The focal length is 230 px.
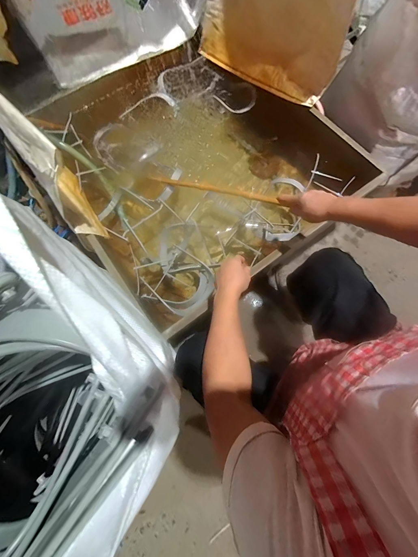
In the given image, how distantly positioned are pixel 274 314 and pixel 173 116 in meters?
0.83

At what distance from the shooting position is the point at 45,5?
2.382 ft

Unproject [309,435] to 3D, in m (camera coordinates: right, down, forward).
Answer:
(0.097, 0.150, 0.223)

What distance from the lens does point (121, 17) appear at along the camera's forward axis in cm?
79.0

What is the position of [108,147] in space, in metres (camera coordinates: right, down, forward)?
(-0.358, -0.465, 0.826)

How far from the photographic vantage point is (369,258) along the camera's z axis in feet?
2.99

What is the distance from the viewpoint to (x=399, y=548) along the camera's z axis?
12.7cm

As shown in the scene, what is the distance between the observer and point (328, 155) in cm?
77.4

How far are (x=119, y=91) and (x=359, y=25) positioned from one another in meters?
1.22

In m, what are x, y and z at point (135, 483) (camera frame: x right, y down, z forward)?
(-0.056, 0.155, 0.176)

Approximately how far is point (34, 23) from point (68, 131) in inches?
11.41

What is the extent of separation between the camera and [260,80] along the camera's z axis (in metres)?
0.80

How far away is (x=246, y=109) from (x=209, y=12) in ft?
1.13

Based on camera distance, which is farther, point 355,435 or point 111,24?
point 111,24

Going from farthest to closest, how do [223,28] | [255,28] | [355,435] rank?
1. [223,28]
2. [255,28]
3. [355,435]

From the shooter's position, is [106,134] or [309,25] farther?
[106,134]

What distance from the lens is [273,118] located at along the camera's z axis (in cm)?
81.8

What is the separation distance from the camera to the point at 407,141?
2.180 feet

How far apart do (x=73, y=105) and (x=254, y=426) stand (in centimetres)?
110.8

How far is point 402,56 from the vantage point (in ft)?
1.90

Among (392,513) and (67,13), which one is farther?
(67,13)

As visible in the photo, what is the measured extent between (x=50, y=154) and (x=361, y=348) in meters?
0.63

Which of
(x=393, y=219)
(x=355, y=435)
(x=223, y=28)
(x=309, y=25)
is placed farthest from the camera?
(x=223, y=28)
